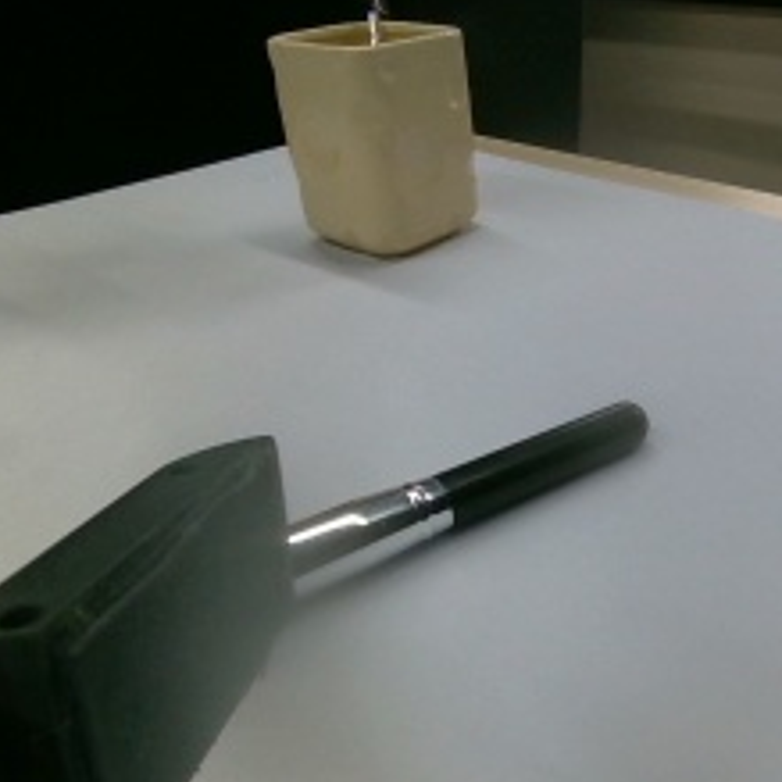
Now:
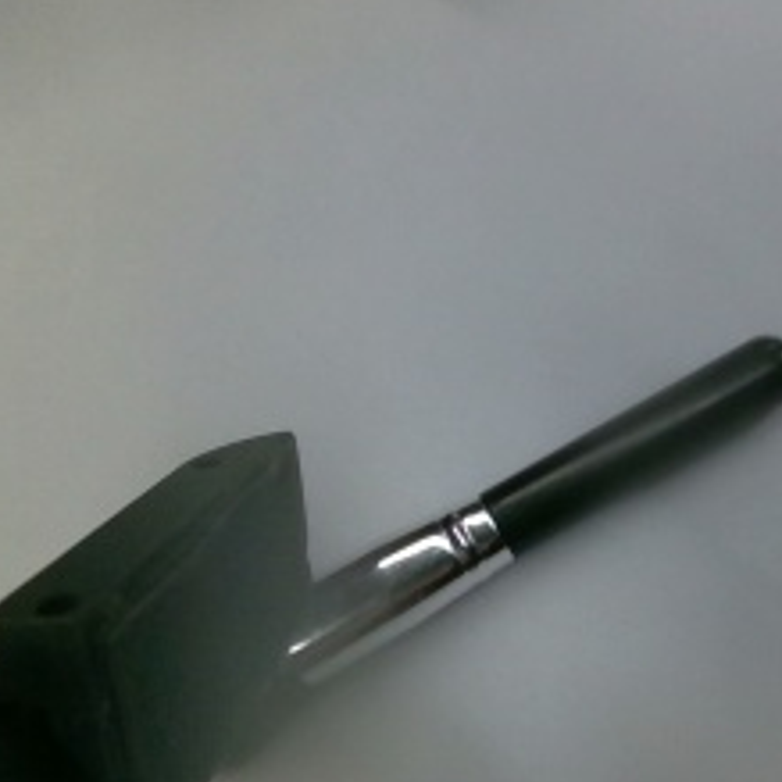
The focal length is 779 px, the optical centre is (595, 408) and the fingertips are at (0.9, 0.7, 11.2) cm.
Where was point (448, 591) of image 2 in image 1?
[402, 534]
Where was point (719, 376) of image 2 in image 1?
[596, 415]
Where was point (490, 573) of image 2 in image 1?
[435, 530]
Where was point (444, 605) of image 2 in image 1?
[398, 550]
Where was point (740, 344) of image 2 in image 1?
[608, 405]
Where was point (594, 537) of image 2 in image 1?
[511, 523]
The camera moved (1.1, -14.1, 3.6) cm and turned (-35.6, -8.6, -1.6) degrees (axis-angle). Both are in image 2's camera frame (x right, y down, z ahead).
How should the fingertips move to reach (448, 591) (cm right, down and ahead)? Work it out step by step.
Same point in image 1: (402, 534)
Lens distortion: small
Corrected for the turn = (402, 534) rotated by (35.6, 8.6, 1.6) degrees = (517, 19)
Shift in y = 19 - 591 = -572 px
Pixels from centre = 19 - 408 = -389 px
Depth = (focal length * move down - pixels from centre * move ahead) / shift = (779 * (-14.1) - (-389) * 3.6) / (-572) = (-10983.9 - (-1400.4)) / (-572) = -9583.5 / (-572) = 16.8 cm
Right of the camera = (x - centre x) * depth / focal length = (448 - 595) * 16.8 / 779 = -3.2 cm
Down from the camera = (y - centre y) * depth / focal length = (591 - 408) * 16.8 / 779 = 3.9 cm
From the fingertips = (right, down, depth) - fingertips = (-3.2, 3.9, 16.8) - (0.9, 0.7, 11.2) = (-4.1, 3.2, 5.6) cm
Between the fingers? no
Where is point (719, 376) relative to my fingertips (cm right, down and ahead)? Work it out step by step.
Same point in image 1: (596, 415)
Lens distortion: small
Corrected for the turn = (596, 415) rotated by (35.6, 8.6, 1.6) degrees = (740, -142)
Shift in y = -142 - 376 = -518 px
Pixels from centre = -142 - 408 = -550 px
Depth = (focal length * move down - pixels from centre * move ahead) / shift = (779 * (-14.1) - (-550) * 3.6) / (-518) = (-10983.9 - (-1980)) / (-518) = -9003.9 / (-518) = 17.4 cm
Right of the camera = (x - centre x) * depth / focal length = (719 - 595) * 17.4 / 779 = 2.8 cm
Down from the camera = (y - centre y) * depth / focal length = (376 - 408) * 17.4 / 779 = -0.7 cm
From the fingertips = (right, down, depth) - fingertips = (2.8, -0.7, 17.4) - (0.9, 0.7, 11.2) = (1.9, -1.4, 6.2) cm
Between the fingers? no
